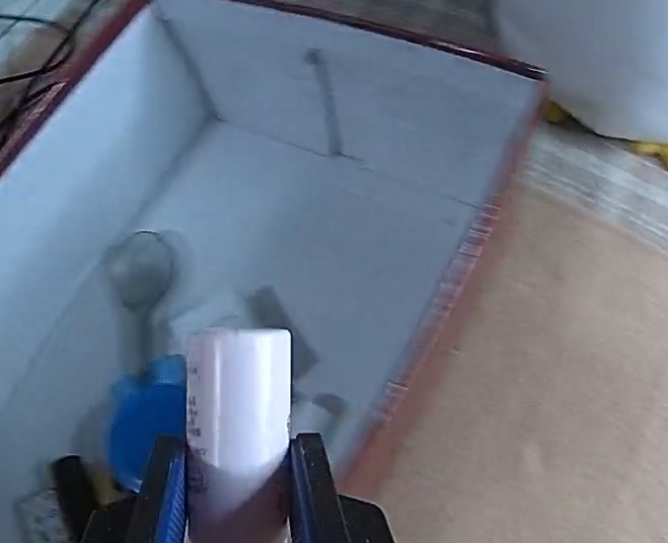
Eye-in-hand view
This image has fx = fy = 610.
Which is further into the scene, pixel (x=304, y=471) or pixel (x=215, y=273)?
Pixel (x=215, y=273)
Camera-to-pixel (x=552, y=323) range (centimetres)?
About 27cm
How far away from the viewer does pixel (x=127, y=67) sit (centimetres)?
About 27cm
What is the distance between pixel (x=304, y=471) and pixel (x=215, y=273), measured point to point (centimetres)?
About 21cm
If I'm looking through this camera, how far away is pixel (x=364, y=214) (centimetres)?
About 30cm
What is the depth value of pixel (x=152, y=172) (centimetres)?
About 32cm
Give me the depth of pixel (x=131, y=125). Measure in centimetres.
About 29cm
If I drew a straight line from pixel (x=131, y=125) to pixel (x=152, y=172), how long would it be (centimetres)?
About 4cm
